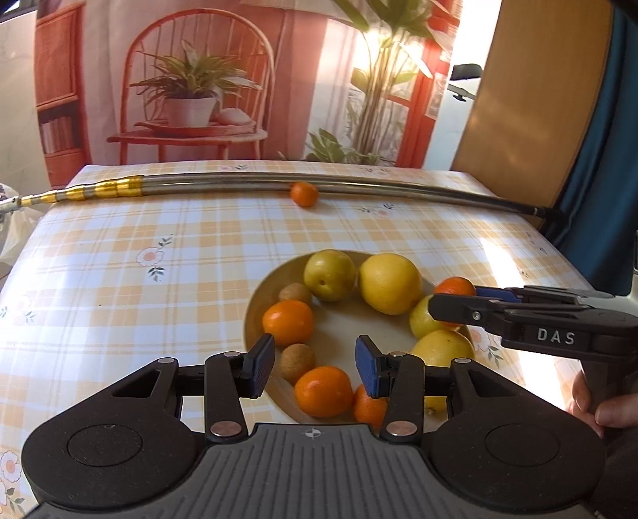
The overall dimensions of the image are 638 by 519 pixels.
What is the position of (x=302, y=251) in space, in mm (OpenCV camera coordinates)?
(-12, -19, 330)

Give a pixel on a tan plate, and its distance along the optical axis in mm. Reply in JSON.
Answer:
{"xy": [250, 319], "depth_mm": 215}

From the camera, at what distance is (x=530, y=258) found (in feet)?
1.365

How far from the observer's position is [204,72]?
60.1 cm

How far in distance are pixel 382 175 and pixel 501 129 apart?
1.316ft

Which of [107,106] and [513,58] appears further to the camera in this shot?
[107,106]

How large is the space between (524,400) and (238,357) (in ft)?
0.311

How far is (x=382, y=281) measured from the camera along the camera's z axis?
244mm

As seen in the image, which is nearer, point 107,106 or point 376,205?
point 376,205

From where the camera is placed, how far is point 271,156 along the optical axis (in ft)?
2.668

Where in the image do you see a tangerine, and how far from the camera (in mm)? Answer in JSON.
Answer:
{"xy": [324, 391], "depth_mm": 170}

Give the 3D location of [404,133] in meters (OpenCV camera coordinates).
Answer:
(0.275, -0.404, 0.797)

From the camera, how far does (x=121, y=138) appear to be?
2.174 ft

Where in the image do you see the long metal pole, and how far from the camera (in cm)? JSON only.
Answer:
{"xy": [239, 188], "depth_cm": 39.8}

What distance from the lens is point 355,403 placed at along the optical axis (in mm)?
178

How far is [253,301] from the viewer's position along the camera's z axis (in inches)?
9.00

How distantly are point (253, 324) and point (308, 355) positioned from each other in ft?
0.154

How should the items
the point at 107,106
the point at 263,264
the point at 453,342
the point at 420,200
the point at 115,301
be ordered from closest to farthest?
1. the point at 453,342
2. the point at 115,301
3. the point at 263,264
4. the point at 420,200
5. the point at 107,106

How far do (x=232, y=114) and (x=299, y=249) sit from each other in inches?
22.58

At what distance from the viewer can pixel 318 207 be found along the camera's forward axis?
0.410 m

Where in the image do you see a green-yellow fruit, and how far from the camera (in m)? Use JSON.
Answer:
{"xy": [329, 275], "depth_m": 0.247}
